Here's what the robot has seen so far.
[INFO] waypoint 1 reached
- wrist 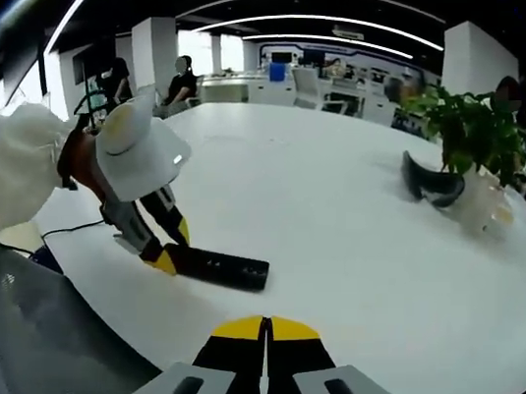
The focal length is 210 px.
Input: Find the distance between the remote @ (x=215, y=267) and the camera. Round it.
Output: The remote @ (x=215, y=267) sits about 9 inches away.
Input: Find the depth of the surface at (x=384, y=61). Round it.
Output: I'd estimate 146 inches.
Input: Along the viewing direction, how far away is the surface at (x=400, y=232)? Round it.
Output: 12 inches or so.
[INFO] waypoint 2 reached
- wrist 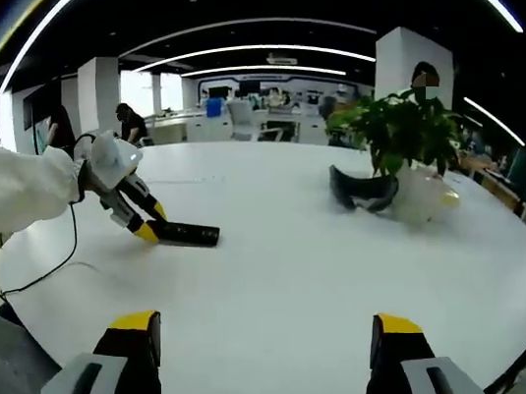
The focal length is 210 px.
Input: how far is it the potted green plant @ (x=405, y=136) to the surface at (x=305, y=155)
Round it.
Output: Looks like 20 inches.
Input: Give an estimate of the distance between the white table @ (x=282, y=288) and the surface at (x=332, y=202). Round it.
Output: ~11 inches
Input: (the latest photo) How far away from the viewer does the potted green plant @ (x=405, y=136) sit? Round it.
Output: Close to 15 inches.
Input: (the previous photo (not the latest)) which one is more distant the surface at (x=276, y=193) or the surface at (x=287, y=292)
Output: The surface at (x=276, y=193) is farther.
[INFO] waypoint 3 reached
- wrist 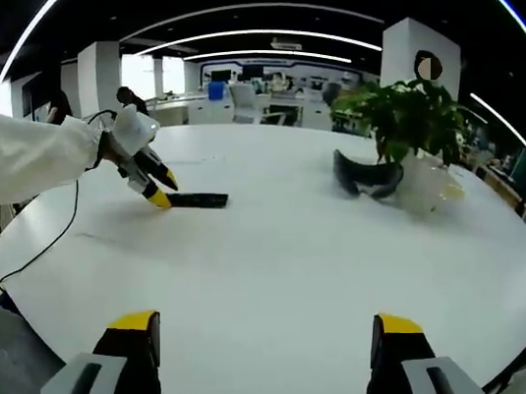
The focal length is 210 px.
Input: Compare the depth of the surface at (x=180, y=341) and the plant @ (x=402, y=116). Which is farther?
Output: the plant @ (x=402, y=116)
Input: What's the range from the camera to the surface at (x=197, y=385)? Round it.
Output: I'd say 5 inches.
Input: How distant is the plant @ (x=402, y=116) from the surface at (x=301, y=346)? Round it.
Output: roughly 18 inches
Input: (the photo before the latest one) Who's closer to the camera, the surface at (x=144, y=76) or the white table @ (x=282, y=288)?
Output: the white table @ (x=282, y=288)
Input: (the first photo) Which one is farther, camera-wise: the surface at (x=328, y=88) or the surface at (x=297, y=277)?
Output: The surface at (x=328, y=88) is further away.
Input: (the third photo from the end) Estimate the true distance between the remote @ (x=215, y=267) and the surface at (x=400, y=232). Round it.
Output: Best guess: 12 inches.
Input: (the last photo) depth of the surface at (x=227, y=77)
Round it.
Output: It's about 167 inches away.
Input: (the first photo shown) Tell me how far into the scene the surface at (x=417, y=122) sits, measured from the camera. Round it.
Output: Roughly 97 inches from the viewpoint.
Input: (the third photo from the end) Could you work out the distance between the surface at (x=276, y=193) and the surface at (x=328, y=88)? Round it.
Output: My estimate is 98 inches.
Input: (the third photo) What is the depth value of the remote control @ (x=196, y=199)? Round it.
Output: Close to 16 inches.
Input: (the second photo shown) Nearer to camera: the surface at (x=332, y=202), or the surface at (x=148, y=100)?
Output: The nearer one is the surface at (x=332, y=202).
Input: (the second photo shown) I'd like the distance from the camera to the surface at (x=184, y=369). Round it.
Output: 6 inches from the camera.
